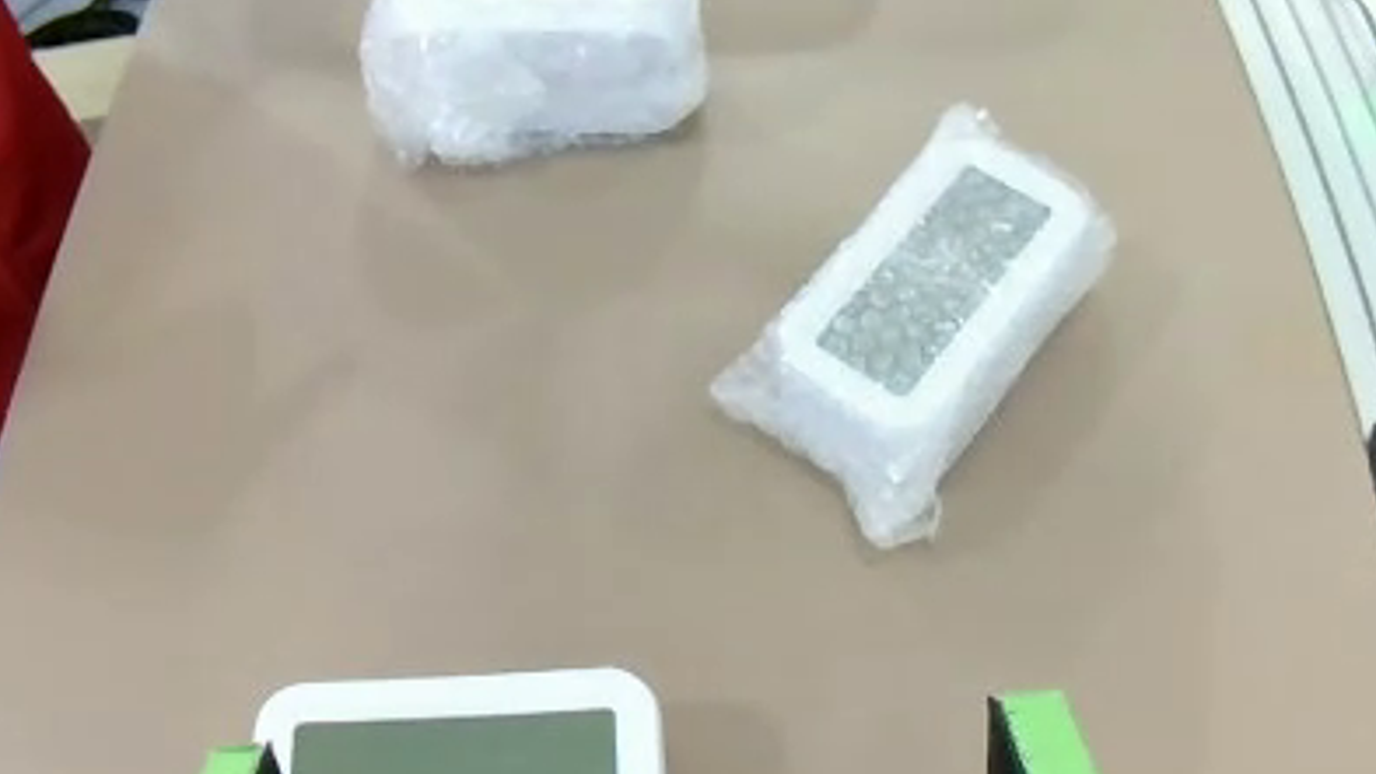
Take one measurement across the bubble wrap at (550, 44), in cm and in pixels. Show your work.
Actual span ≈ 14.8 cm
Edges: (366, 67), (699, 27)
Apparent span = √((699 − 366)² + (67 − 27)²) = 335 px
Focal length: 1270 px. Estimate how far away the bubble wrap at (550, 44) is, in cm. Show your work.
Depth = focal length × actual span / apparent span = 1270 × 14.8 / 335 = 56.1 cm
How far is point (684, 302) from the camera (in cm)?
53.9
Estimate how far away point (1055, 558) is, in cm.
46.6
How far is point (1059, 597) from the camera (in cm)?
45.7
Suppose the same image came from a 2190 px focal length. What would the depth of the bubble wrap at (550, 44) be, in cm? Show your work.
Depth = focal length × actual span / apparent span = 2190 × 14.8 / 335 = 96.8 cm
